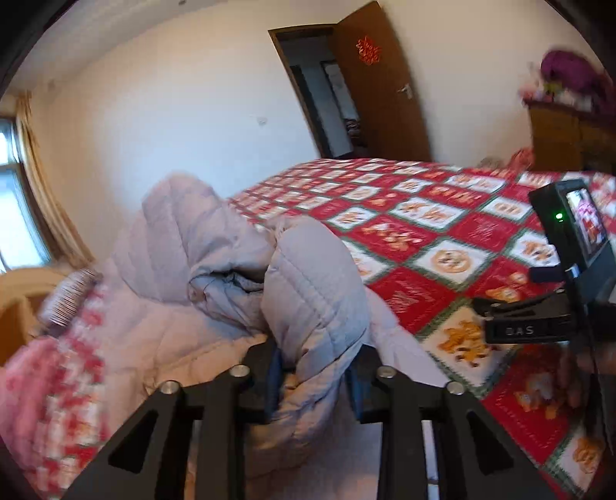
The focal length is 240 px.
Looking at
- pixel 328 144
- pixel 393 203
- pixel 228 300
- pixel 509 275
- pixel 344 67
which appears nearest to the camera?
pixel 228 300

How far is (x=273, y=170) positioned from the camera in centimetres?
217.5

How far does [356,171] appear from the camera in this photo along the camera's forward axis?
0.786m

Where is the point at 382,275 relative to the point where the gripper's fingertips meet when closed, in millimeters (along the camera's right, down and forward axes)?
(97, -21, 177)

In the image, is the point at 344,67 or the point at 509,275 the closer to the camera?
the point at 509,275

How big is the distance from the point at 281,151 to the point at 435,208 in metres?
2.084

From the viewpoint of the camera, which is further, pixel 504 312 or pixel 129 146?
pixel 129 146

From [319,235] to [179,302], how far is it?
4.88 inches

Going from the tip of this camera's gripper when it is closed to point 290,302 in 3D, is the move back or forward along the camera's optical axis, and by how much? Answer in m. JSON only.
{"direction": "back", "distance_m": 0.046}

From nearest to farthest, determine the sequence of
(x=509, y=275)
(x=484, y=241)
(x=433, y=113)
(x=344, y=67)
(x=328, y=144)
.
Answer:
(x=509, y=275) < (x=484, y=241) < (x=433, y=113) < (x=344, y=67) < (x=328, y=144)

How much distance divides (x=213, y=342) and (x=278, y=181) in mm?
1089

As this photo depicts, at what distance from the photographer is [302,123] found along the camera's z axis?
6.961 feet

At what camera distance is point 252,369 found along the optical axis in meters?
0.077

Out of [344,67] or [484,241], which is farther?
[344,67]

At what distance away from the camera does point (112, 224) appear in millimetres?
1550

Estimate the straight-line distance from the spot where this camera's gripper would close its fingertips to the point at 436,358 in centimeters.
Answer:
13.8

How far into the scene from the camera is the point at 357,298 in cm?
9.2

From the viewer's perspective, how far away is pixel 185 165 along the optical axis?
176.6 centimetres

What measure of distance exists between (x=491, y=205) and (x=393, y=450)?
1.502 ft

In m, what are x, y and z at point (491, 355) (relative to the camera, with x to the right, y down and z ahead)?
(0.165, 0.082, 0.157)

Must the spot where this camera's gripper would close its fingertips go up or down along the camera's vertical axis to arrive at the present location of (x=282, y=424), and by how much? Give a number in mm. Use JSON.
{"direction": "down", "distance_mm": 21}

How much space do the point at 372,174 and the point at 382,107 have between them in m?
2.065

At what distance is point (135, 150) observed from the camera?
4.811 ft

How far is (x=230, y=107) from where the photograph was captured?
1.750 metres

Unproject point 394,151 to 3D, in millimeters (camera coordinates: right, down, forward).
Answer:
(954, -1297, 2369)

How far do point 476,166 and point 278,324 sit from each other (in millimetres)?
2329

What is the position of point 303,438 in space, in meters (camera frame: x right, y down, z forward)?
(-0.002, 0.063, 0.070)
